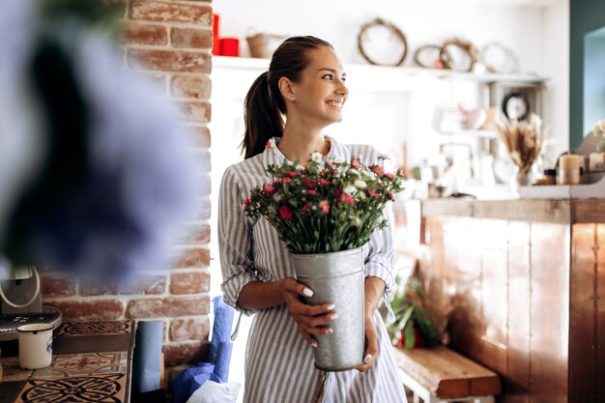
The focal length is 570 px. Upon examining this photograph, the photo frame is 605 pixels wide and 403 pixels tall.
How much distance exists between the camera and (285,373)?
1.06m

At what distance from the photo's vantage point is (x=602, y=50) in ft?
14.5

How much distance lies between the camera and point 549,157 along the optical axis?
4.80 m

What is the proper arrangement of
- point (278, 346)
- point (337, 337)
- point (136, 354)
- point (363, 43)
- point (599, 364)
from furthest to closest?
point (363, 43) → point (599, 364) → point (136, 354) → point (278, 346) → point (337, 337)

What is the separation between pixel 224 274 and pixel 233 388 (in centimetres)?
58

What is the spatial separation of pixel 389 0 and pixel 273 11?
0.96 m

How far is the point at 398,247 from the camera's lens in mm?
4070

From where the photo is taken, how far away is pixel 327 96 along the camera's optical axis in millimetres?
1095

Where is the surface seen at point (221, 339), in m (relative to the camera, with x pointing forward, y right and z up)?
(1.74, -0.25, -0.42)

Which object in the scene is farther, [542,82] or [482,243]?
[542,82]

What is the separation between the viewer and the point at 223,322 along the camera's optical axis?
6.04 feet

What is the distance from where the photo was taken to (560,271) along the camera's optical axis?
237 centimetres

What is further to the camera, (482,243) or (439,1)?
(439,1)

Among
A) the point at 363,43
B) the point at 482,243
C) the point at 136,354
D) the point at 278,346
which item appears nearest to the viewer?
the point at 278,346

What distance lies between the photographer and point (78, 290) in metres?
1.58

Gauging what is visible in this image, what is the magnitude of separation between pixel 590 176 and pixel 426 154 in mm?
2228

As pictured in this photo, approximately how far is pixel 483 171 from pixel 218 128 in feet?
7.04

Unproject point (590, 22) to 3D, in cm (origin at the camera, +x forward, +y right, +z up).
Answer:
(434, 219, 136)

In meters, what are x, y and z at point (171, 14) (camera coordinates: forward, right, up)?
(1.61, -0.37, 0.53)

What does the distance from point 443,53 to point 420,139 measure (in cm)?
71

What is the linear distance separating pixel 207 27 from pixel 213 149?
2381mm

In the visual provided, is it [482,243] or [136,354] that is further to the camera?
[482,243]

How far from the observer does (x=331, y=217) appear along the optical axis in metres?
0.82
